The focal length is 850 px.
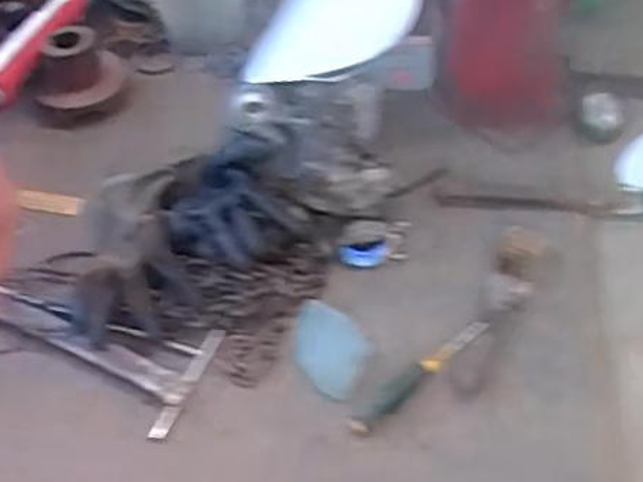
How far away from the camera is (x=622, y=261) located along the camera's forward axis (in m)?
0.84

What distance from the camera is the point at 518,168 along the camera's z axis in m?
0.91

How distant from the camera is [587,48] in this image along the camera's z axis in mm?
1012

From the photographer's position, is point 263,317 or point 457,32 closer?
point 263,317

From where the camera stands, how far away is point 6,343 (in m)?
0.84

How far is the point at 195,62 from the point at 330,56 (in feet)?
0.72

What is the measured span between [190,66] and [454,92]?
14.03 inches

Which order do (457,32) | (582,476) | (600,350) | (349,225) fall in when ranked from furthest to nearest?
(457,32) → (349,225) → (600,350) → (582,476)

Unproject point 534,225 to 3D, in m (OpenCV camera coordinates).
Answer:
(0.219, -0.015, 0.863)

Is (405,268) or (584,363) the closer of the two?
(584,363)

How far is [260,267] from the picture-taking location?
2.711 ft

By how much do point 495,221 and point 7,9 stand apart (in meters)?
0.72

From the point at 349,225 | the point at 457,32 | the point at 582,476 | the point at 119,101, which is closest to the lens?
the point at 582,476

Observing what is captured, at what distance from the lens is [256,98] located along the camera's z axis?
0.98 meters

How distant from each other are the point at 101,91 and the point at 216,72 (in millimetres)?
147

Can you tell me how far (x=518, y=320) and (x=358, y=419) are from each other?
0.592 ft

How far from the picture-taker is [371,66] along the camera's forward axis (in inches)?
38.30

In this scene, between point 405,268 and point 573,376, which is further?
point 405,268

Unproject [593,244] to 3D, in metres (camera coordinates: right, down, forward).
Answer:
(0.276, 0.004, 0.853)

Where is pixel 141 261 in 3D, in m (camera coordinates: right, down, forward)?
(-0.175, 0.020, 0.827)

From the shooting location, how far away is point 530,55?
0.99m

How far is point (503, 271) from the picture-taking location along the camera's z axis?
820 mm

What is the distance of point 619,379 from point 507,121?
0.34 m
